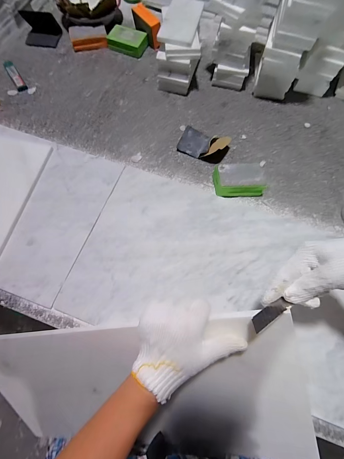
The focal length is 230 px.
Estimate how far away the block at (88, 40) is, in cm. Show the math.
Edges: (69, 38), (106, 38)
Real size ≈ 10.0 cm
Size in the image = 106 - 69 = 37 px
Distance from the camera = focal length * real size / size in the image = 230 * 10.0 / 37 = 62.2 cm
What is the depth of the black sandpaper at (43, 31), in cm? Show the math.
Edges: (18, 11), (56, 47)
Real size ≈ 14.1 cm
Size in the image = sqrt((56 - 18)^2 + (47 - 11)^2) = 52 px
Distance from the camera = focal length * real size / size in the image = 230 * 14.1 / 52 = 62.4 cm
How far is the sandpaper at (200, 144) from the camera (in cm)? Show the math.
Edges: (182, 132), (228, 146)
Real size ≈ 10.5 cm
Size in the image = sqrt((228 - 182)^2 + (146 - 132)^2) = 48 px
Distance from the camera = focal length * real size / size in the image = 230 * 10.5 / 48 = 50.3 cm
